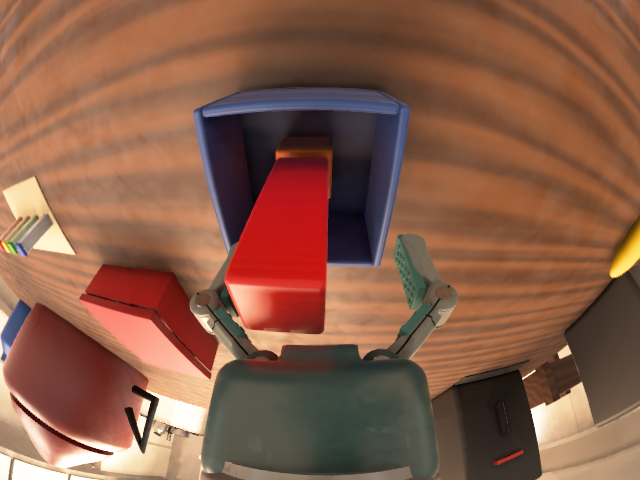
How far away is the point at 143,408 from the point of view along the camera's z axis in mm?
1825

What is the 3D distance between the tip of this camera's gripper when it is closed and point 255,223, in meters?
0.047

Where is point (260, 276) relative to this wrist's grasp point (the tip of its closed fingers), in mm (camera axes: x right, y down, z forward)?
(-17, 6, -58)

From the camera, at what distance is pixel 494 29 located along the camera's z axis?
91 mm

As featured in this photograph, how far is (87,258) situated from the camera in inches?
10.19

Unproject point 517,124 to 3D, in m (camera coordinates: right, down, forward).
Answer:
(0.154, -0.090, 0.133)

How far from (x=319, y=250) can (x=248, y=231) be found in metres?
0.024

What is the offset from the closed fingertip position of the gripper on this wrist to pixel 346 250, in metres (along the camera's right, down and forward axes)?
(0.015, 0.003, 0.034)

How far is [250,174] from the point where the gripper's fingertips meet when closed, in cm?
8.8

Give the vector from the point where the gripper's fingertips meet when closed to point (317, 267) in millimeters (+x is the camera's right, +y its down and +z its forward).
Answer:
(-3, 4, -55)

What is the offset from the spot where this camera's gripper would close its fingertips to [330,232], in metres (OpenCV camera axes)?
(0.005, -0.009, 0.048)

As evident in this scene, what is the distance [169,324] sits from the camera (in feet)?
0.789

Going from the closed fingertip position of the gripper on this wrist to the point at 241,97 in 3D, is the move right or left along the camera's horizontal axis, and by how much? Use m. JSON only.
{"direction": "left", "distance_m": 0.041}

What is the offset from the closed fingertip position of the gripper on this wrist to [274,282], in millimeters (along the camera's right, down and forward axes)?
(-14, 7, -58)

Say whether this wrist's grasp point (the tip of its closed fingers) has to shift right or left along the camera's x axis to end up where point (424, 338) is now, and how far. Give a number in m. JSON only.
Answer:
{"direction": "right", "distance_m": 0.034}

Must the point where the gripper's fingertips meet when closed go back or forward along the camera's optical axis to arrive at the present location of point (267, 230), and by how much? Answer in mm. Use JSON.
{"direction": "back", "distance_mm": 43}

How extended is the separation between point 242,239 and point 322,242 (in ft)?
0.082

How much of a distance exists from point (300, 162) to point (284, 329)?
8.1 centimetres

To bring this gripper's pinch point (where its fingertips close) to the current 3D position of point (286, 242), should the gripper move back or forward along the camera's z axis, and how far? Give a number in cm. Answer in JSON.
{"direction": "back", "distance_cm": 4.7}

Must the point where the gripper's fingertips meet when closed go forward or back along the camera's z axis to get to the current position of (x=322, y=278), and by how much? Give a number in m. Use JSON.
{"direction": "back", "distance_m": 0.057}
